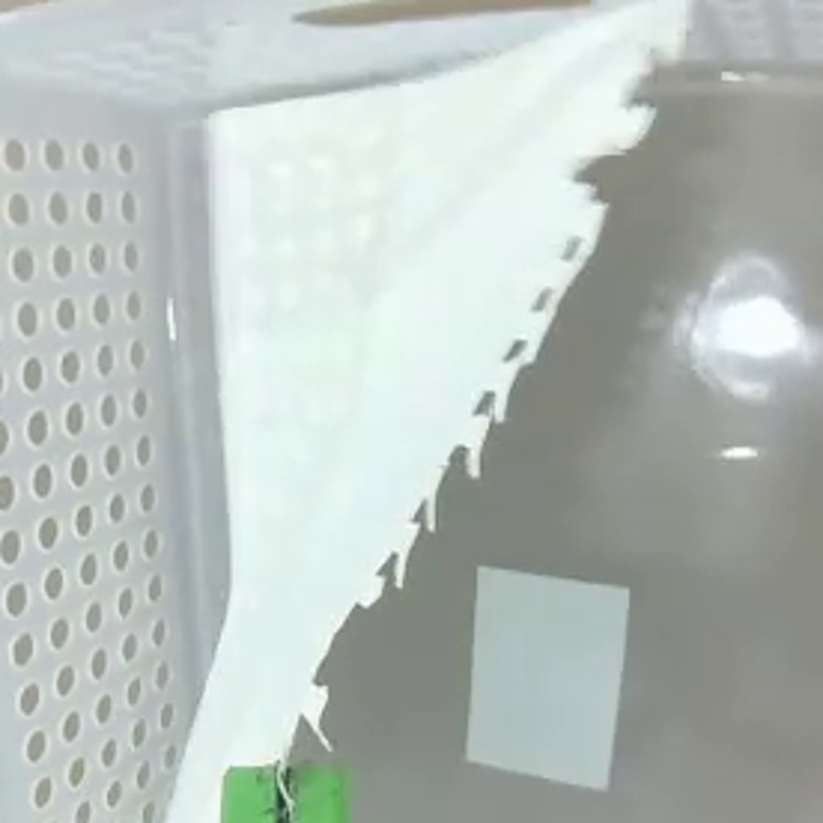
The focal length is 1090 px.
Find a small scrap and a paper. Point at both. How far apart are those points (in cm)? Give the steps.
Small scrap: at (550, 675), depth: about 24.3 cm
Paper: at (380, 368), depth: about 24.2 cm
Offset across the image: about 8.0 cm
Depth offset = 24.3 - 24.2 = 0.1 cm
Distance = sqrt(offset across the image^2 + depth offset^2) = sqrt(8.0^2 + 0.1^2) = 8.0 cm
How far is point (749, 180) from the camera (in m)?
0.195
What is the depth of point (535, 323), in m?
0.224
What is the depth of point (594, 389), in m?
0.222
